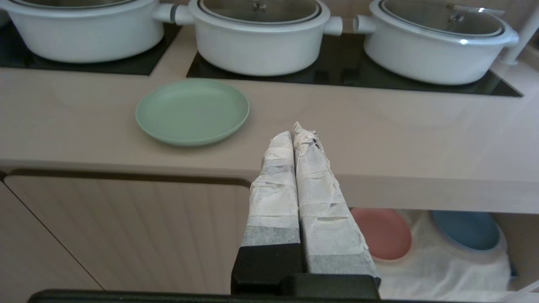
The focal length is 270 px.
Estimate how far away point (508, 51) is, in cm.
76.8
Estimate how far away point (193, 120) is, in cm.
49.3
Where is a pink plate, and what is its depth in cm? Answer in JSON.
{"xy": [382, 234], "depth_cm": 81.9}
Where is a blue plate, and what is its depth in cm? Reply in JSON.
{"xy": [465, 229], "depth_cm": 83.8}
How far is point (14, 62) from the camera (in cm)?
59.9
